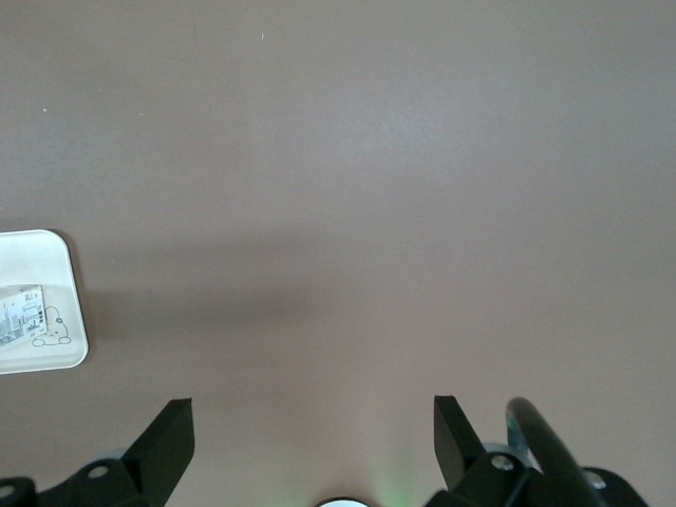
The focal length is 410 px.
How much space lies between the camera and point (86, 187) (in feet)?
1.966

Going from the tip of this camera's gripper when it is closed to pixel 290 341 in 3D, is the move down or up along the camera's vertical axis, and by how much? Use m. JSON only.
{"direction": "down", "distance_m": 0.079}

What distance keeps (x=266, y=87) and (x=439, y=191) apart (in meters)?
0.295

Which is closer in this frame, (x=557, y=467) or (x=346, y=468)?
(x=557, y=467)

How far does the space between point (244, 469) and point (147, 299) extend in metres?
0.335

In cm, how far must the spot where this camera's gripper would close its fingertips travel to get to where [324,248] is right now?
46.9

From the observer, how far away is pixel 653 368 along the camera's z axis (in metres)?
0.682

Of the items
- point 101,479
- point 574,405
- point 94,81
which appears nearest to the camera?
point 101,479

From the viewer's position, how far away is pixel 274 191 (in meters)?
0.609

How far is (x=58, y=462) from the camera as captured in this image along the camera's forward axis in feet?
2.248

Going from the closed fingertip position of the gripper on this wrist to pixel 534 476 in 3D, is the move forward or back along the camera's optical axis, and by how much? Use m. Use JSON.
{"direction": "back", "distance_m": 0.062}

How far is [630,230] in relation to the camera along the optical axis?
24.97 inches

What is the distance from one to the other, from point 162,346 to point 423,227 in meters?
0.453

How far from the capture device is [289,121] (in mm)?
590

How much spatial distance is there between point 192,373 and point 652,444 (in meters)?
0.800

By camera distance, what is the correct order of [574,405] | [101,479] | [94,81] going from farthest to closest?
[574,405], [94,81], [101,479]

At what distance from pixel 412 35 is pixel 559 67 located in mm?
218

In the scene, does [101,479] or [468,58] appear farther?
[468,58]

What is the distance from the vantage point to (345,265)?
0.633m

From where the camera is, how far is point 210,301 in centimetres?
63.8

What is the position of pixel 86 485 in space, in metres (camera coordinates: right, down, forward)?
(-0.062, 0.056, 0.098)

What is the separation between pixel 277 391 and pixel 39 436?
40.5 cm

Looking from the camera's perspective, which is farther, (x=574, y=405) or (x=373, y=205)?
(x=574, y=405)

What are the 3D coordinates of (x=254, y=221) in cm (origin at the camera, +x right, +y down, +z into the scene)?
(-13.0, -5.1, 61.6)

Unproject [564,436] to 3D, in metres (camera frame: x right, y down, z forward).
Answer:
(0.389, 0.316, 0.703)

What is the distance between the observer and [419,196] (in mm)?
616

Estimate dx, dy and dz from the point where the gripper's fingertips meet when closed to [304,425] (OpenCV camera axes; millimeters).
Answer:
(-49, 226, 521)
